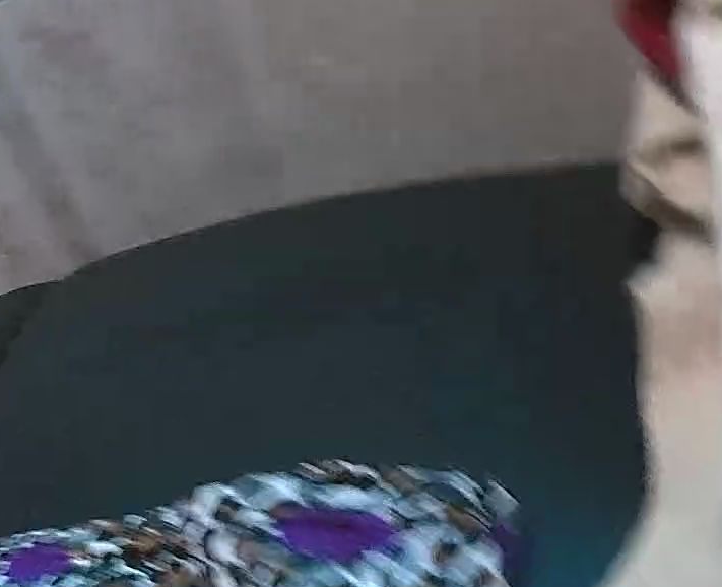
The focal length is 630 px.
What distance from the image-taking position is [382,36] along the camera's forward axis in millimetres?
405

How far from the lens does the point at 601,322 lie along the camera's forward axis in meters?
0.309

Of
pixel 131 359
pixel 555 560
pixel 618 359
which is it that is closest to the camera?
pixel 555 560

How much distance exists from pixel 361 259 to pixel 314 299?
0.149 ft

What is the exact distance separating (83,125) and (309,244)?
0.721 feet

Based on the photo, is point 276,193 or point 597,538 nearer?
point 597,538

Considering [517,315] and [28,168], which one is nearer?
[517,315]

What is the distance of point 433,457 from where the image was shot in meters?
0.261

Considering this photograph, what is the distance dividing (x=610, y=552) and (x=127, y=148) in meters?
0.450

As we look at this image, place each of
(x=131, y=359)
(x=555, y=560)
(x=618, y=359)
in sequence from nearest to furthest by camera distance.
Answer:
(x=555, y=560) → (x=618, y=359) → (x=131, y=359)

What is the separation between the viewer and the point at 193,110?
45.6cm

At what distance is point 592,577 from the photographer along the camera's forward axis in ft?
0.635

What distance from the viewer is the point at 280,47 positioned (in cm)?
42.0

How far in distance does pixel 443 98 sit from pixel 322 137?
0.093 m

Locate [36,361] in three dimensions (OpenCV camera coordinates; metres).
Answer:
(-0.242, 0.039, 0.422)

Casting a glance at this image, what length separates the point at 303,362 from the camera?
0.338 meters

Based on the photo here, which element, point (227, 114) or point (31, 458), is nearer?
point (31, 458)

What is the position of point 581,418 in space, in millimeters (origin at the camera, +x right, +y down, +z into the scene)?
(97, 52, 260)

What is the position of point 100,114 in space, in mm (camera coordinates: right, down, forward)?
(-206, -154, 462)

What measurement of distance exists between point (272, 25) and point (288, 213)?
5.97 inches

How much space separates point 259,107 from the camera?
44.9 centimetres

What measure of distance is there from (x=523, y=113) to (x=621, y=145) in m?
0.074

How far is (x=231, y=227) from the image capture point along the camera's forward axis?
1.641ft
